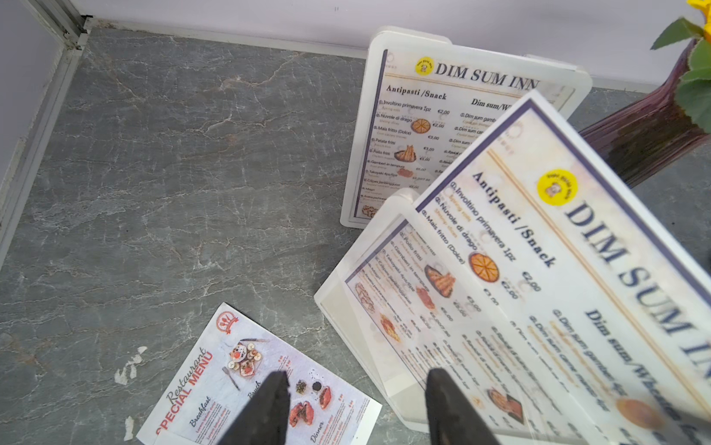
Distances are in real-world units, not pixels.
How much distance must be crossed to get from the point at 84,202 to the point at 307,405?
0.345 m

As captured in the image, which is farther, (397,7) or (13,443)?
(397,7)

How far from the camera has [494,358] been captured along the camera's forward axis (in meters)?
0.168

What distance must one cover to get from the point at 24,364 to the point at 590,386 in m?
0.476

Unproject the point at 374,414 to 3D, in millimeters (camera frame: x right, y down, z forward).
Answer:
(20, 197, 319)

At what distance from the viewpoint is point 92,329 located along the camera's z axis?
30.7 centimetres

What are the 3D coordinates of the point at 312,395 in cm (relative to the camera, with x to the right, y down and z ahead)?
(-4.7, 17.6, 31.6)

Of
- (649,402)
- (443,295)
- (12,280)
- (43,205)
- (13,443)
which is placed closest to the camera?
(649,402)

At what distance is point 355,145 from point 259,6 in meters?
0.315

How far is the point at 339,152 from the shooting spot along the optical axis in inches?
16.16

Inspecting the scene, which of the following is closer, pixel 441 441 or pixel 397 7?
pixel 441 441

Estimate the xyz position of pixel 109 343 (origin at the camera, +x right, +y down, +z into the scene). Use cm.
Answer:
(-26.2, 12.1, 30.5)

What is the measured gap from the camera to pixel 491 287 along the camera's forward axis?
0.151 m

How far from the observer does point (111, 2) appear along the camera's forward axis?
423 mm

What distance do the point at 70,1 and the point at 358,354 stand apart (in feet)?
2.027

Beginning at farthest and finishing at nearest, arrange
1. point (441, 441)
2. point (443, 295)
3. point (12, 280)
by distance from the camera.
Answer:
point (12, 280) → point (443, 295) → point (441, 441)

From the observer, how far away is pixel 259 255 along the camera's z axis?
353mm

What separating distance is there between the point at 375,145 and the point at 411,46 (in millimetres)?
87

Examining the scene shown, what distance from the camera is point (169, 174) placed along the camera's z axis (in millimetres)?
368

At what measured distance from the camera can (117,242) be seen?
1.103 feet

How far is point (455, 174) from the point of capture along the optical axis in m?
0.143

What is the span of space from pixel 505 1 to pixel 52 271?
0.664m

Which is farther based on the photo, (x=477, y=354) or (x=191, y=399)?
(x=191, y=399)
